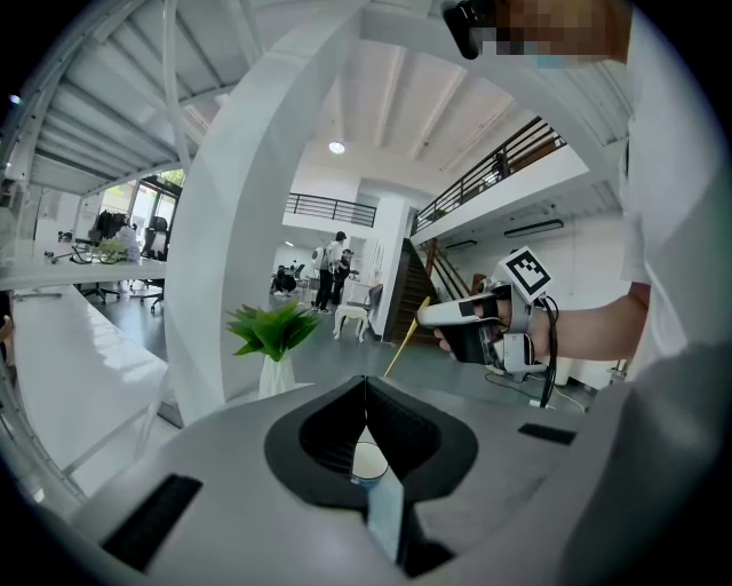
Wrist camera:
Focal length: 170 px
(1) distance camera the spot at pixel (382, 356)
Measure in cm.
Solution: about 194.8 cm
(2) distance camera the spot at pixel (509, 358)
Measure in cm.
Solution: about 16.9 cm
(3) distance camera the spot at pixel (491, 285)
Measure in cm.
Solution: about 21.3 cm
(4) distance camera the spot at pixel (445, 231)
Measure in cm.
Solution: about 367.9 cm
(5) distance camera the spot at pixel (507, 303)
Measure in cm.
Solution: about 18.3 cm
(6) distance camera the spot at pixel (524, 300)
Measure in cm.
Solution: about 16.5 cm
